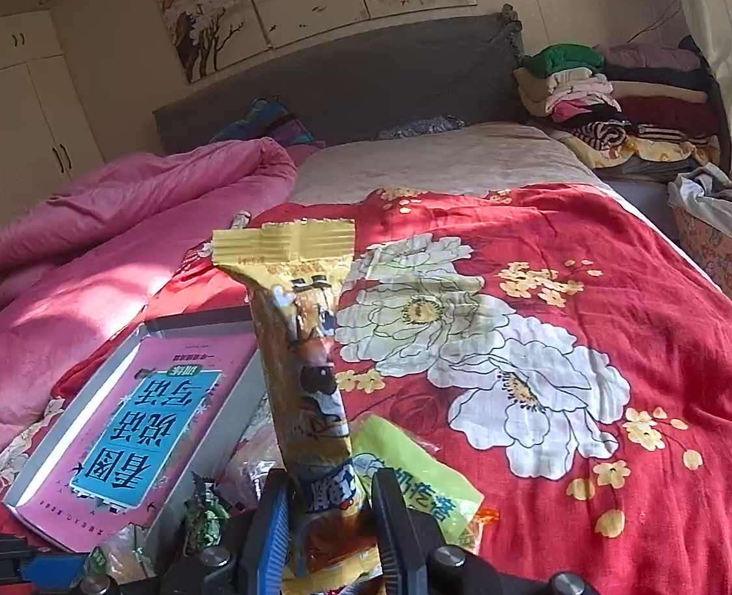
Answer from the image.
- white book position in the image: not in view
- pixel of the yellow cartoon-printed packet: <303, 346>
